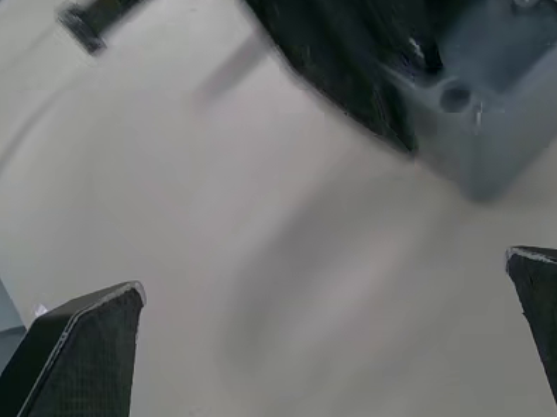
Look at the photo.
<question>From the camera's point of view, which is nearer: the spot at pixel (28, 297) or the spot at pixel (291, 292)?</question>
<answer>the spot at pixel (291, 292)</answer>
<question>Estimate the real-world distance between the spot at pixel (28, 297) and the spot at pixel (268, 217).</question>
<answer>9.5 cm</answer>
<question>What depth does the camera see the spot at pixel (58, 403) at?</question>
<answer>6.7 cm</answer>
<question>In this picture, how far from the camera is the spot at pixel (268, 217)?</question>
<answer>18.4 cm</answer>
